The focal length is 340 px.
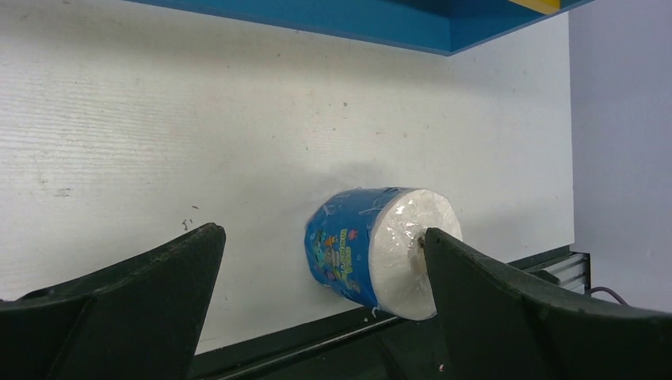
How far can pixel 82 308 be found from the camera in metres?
0.067

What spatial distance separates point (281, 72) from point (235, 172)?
0.106 meters

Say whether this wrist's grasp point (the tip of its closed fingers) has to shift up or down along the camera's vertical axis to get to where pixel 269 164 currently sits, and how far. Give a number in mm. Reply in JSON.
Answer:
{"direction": "up", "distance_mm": 45}

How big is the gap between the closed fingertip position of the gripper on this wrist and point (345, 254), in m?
0.137

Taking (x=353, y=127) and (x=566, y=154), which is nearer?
(x=353, y=127)

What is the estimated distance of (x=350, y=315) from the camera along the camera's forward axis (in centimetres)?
37.4

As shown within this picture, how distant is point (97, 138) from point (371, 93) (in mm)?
268

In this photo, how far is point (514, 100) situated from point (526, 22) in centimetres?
21.5

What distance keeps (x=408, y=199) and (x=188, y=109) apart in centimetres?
19.3

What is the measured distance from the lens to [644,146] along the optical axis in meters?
0.626

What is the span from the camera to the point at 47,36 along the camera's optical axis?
8.95 inches

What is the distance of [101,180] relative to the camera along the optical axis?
24.5 cm

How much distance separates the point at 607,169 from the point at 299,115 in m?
0.669

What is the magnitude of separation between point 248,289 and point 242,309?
19mm

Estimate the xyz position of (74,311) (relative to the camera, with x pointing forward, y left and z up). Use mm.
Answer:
(65, 50, -23)

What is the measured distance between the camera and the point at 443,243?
4.87 inches

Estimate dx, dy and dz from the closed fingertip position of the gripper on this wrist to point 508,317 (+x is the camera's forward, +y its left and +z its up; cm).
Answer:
(-7.2, -4.5, -1.1)

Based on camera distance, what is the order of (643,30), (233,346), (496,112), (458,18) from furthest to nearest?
(643,30)
(496,112)
(458,18)
(233,346)

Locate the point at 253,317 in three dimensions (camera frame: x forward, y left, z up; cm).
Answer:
(31.0, 7.3, -11.1)

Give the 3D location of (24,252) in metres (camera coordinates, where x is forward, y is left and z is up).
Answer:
(0.221, 0.202, -0.038)

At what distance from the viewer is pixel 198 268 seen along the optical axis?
123 millimetres

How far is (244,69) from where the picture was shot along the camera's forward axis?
0.305 metres

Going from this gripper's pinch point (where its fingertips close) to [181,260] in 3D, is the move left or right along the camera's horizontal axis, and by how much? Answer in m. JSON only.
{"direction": "left", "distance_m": 0.044}

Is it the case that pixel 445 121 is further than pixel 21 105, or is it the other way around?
pixel 445 121

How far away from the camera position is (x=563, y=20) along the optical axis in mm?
667

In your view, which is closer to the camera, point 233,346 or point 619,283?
point 233,346

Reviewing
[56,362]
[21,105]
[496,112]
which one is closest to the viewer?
[56,362]
